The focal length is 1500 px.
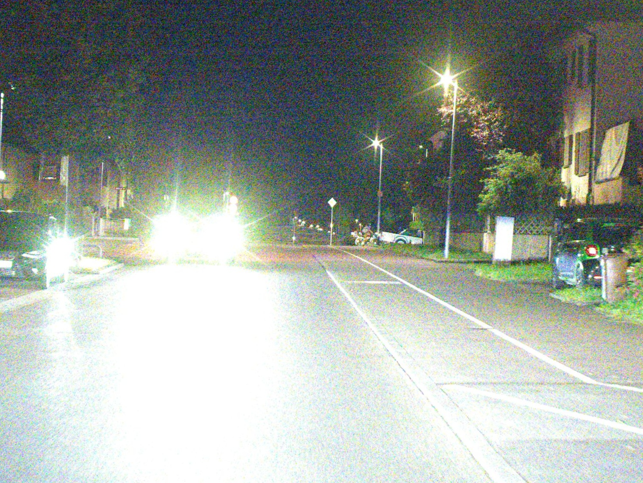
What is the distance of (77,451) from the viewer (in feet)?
31.1

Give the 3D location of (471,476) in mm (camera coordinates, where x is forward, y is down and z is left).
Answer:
(8898, 1384, -892)

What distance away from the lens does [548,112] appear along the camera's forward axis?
52400mm

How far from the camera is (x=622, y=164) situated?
4510 cm

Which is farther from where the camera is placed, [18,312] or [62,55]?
[62,55]

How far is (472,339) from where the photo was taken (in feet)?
60.4

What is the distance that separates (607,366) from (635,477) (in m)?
6.80

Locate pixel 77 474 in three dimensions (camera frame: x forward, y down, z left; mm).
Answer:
(8648, 1334, 1412)

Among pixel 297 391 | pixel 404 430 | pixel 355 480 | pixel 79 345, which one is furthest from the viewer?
pixel 79 345

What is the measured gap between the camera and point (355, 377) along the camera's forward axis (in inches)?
561

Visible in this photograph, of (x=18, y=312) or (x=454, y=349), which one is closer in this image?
(x=454, y=349)

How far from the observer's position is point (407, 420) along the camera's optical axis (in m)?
11.2

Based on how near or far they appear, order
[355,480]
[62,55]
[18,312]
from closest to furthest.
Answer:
[355,480] < [18,312] < [62,55]

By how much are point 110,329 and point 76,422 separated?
813 cm

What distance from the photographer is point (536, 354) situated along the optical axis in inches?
653

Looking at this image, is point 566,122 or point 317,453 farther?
point 566,122

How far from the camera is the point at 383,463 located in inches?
370

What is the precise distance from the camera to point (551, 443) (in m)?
9.94

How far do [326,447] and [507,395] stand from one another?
3.05 meters

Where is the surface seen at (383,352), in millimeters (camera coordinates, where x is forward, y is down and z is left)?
(16946, 1244, -697)

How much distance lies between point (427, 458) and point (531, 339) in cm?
928

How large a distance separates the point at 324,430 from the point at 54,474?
256 centimetres

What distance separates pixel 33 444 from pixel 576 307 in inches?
670
